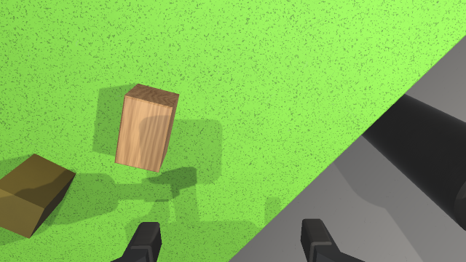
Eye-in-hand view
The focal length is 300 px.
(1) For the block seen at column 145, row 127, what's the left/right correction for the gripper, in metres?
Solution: Left: 0.061 m
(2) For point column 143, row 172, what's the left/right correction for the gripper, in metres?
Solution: Left: 0.080 m
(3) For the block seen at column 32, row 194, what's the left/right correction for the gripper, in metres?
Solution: Left: 0.152 m
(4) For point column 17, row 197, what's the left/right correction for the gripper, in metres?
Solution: Left: 0.157 m
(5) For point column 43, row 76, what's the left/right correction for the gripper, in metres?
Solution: Left: 0.149 m
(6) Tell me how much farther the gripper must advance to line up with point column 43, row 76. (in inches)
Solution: About 4.1 in
